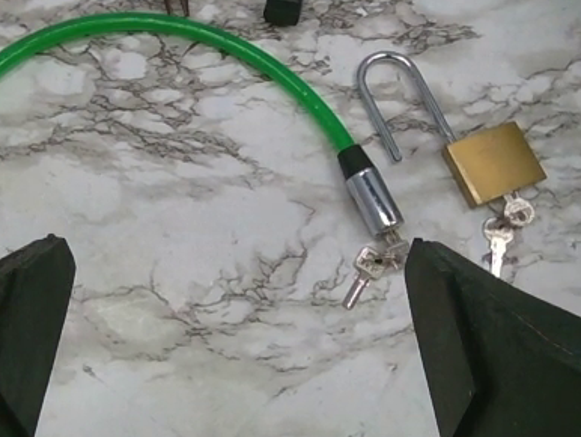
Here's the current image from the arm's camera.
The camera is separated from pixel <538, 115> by 42.7 cm.
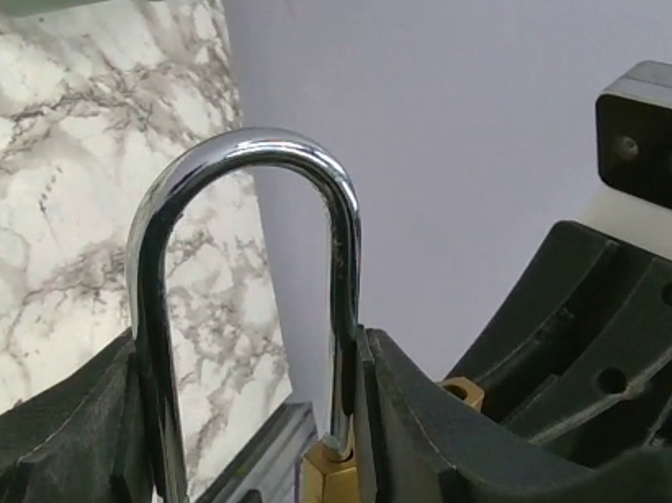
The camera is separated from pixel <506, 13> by 71.1 cm.
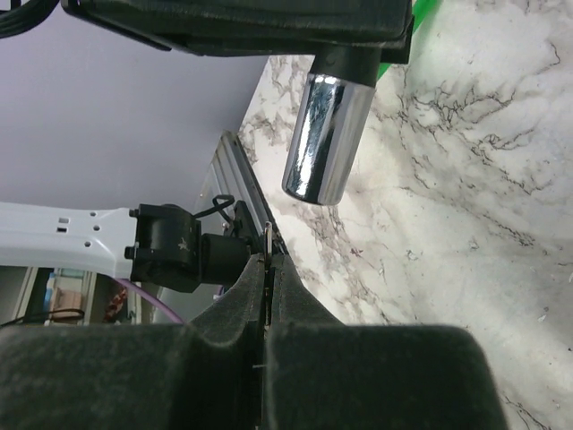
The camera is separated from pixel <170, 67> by 55.2 cm.
